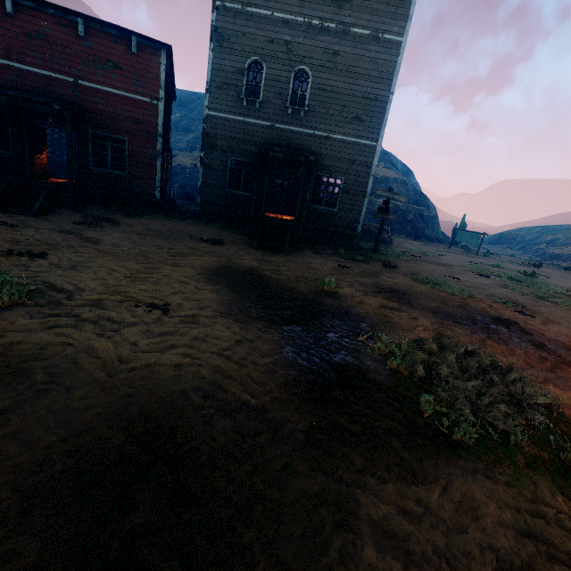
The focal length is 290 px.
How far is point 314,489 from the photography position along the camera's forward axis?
2.02 m

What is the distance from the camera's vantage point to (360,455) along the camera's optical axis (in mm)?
2357

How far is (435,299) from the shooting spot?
827cm

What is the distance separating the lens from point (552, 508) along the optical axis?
7.30ft

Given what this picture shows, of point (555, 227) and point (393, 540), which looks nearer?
point (393, 540)

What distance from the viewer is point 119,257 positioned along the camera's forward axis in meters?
6.67

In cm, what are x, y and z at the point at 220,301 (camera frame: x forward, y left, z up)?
(509, 115, -28)

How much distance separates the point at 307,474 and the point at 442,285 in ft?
30.9

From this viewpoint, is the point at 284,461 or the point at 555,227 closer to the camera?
the point at 284,461

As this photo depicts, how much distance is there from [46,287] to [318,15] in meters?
14.2

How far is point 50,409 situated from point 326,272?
291 inches

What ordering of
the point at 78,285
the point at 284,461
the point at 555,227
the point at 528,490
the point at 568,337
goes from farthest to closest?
1. the point at 555,227
2. the point at 568,337
3. the point at 78,285
4. the point at 528,490
5. the point at 284,461

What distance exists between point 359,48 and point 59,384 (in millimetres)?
15211

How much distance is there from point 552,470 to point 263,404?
2.69 meters

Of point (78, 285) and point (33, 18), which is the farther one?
point (33, 18)

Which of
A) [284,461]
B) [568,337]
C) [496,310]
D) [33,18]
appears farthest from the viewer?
[33,18]

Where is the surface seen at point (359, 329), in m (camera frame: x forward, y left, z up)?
(4.95, -1.28, -0.77)

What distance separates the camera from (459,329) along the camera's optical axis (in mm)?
6055

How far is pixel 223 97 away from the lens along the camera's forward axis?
12.5m

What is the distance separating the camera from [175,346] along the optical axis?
11.2 ft

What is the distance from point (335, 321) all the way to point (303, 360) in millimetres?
1686

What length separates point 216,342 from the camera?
3.66 metres

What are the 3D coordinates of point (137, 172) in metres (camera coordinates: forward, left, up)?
(12.86, 6.65, 5.08)
